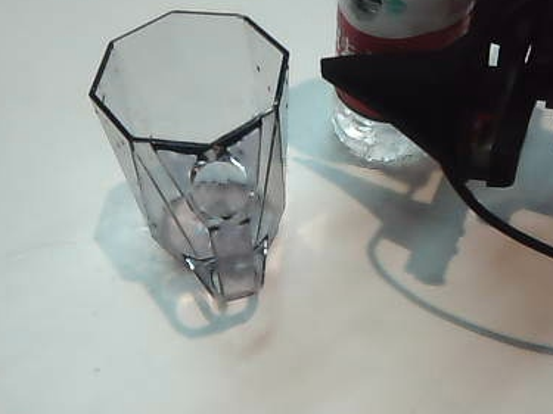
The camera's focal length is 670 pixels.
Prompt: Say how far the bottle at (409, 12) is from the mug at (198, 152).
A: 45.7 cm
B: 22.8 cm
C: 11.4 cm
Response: C

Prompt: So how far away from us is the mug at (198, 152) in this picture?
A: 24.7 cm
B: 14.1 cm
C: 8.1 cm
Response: A

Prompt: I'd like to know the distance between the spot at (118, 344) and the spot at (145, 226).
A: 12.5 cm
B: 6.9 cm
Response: B

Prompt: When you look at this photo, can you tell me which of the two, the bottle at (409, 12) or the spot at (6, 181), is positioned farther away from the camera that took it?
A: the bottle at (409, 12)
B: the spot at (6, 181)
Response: B

